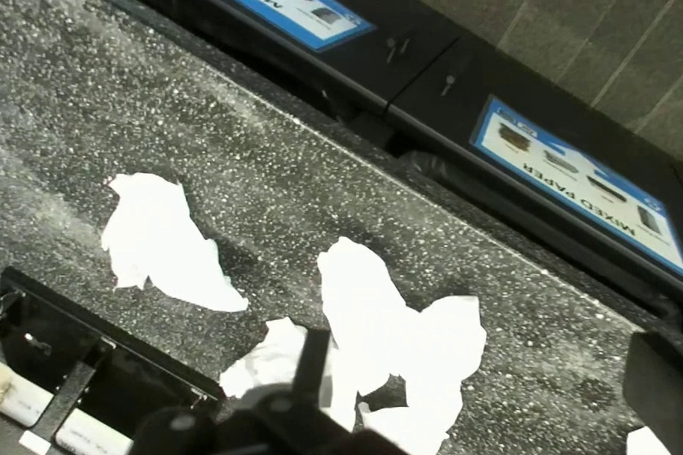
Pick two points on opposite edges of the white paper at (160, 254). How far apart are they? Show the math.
Real size ≈ 12.7 cm
Edges: (116, 175), (186, 300)
Size in pixels = √((186 − 116)² + (300 − 175)²) = 143 px
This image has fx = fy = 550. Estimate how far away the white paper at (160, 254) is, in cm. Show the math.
Depth = focal length × real size / size in pixels = 550 × 12.7 / 143 = 48.8 cm
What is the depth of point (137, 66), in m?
0.424
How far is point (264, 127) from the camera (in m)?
0.421
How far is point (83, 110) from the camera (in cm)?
45.8
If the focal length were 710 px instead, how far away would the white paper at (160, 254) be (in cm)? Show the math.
Depth = focal length × real size / size in pixels = 710 × 12.7 / 143 = 63.1 cm
